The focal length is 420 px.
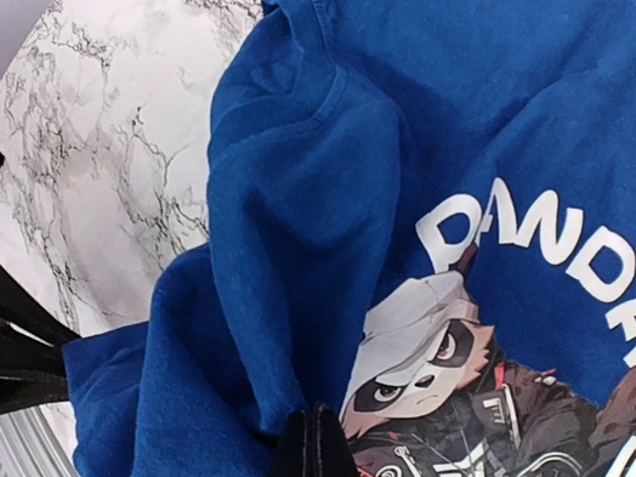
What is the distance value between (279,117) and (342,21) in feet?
0.23

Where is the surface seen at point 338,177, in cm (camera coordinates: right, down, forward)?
(0.7, -2.2, 14.8)

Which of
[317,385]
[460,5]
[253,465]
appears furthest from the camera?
[460,5]

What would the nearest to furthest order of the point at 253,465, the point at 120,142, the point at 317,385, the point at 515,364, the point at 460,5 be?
the point at 253,465 → the point at 317,385 → the point at 515,364 → the point at 460,5 → the point at 120,142

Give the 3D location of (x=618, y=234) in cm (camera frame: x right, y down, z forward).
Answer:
(12.5, 0.0, 14.4)

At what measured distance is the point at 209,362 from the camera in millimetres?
126

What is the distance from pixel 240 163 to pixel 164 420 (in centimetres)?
8.6

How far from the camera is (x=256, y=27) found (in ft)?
0.62

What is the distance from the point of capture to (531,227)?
15.6 cm

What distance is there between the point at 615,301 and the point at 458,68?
0.12 m

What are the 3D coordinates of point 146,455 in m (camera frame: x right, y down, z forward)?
(-0.045, 0.059, 0.096)

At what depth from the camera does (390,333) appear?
15.5 cm

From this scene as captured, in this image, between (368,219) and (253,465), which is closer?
(253,465)

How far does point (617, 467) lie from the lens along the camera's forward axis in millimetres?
130

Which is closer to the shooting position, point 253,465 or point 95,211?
point 253,465

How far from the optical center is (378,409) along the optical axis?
16.5 centimetres

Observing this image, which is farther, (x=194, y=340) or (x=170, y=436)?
(x=194, y=340)

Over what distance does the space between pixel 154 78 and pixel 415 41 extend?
168 mm

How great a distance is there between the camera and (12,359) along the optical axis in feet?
0.44

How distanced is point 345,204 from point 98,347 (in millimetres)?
116

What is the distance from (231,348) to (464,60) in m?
0.16

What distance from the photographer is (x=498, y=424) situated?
0.15 meters

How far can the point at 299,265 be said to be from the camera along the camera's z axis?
139mm
